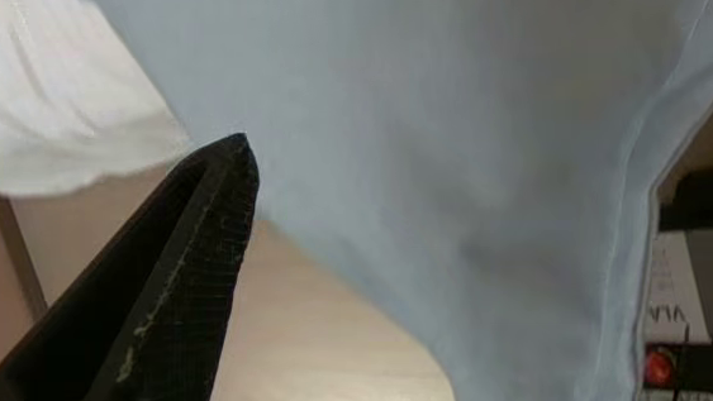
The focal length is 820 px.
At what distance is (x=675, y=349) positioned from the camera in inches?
24.49

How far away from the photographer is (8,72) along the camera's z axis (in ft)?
2.060

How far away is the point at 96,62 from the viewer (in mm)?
546

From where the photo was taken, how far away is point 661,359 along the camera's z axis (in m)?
0.640

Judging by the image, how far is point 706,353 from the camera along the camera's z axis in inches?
23.82
